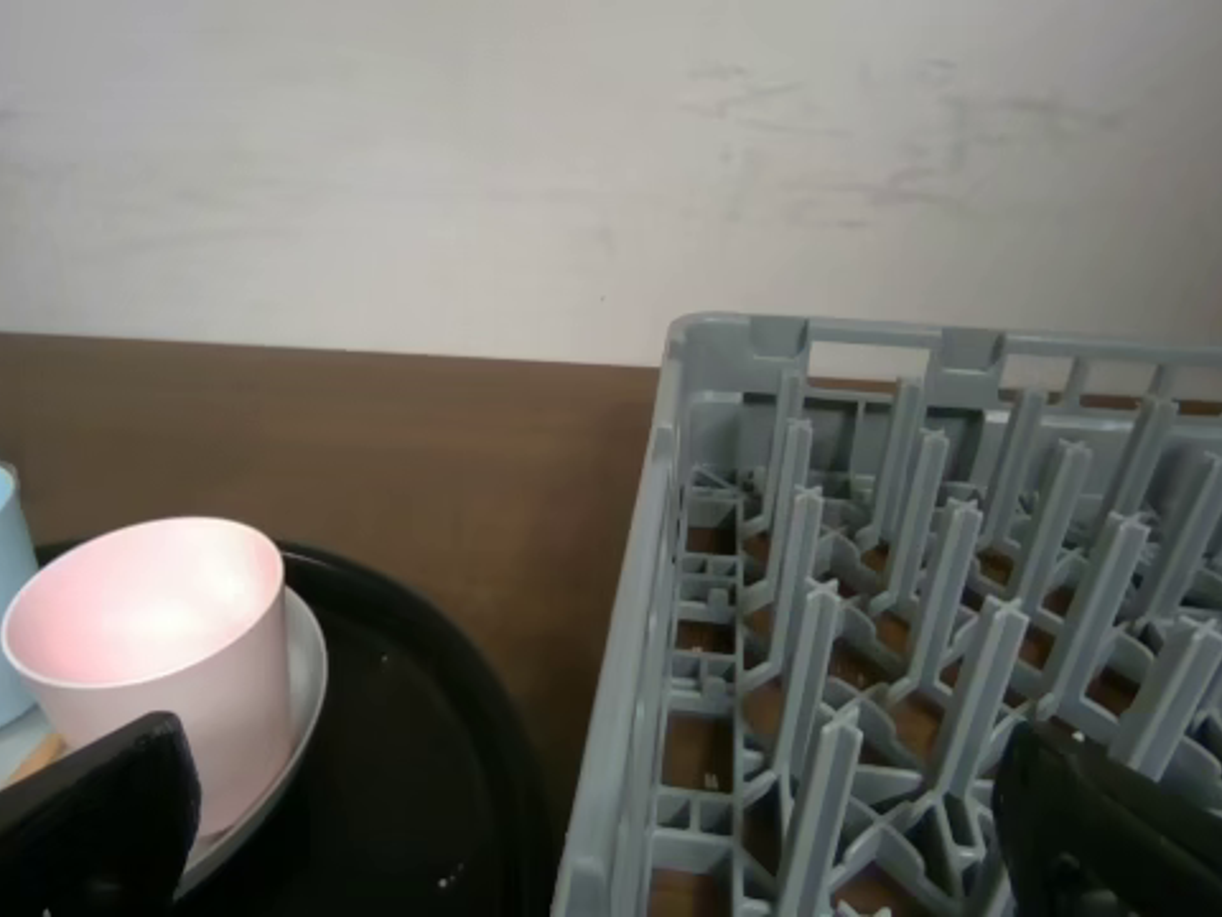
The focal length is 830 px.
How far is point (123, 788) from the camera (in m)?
0.081
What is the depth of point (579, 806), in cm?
16.7
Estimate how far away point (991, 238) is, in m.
0.549
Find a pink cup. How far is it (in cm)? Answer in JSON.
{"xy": [146, 620], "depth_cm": 27.5}
